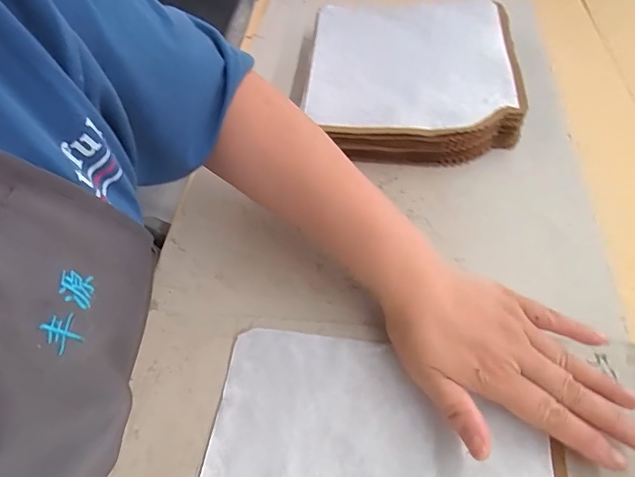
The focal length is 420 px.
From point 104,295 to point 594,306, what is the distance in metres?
0.33

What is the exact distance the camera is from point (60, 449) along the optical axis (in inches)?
7.52

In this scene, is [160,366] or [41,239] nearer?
[41,239]

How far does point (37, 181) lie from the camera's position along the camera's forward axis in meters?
0.19

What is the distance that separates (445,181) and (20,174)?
0.33m

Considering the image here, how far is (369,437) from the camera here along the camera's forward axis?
0.27 m

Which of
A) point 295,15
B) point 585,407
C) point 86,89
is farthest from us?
point 295,15

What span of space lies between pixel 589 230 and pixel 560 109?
0.18m

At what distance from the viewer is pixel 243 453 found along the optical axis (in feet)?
0.86

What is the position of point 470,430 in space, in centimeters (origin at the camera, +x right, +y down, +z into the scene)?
(9.0, 11.2, 23.9)

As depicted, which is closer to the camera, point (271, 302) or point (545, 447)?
point (545, 447)

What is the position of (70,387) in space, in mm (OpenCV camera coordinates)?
(-113, 69, 196)

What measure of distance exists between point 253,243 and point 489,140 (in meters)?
0.25

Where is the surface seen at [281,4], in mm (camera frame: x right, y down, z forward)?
(-50, -333, 621)

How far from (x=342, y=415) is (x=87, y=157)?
0.706ft

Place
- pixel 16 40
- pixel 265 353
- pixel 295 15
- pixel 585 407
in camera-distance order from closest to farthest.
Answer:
pixel 16 40, pixel 585 407, pixel 265 353, pixel 295 15

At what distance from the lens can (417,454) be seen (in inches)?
10.13

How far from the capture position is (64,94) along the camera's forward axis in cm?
20.9

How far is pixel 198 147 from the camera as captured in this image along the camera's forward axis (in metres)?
0.30

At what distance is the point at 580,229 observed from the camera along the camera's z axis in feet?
1.18

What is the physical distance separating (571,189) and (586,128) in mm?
99

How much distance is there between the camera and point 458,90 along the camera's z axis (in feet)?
1.41

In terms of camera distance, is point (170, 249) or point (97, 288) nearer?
point (97, 288)
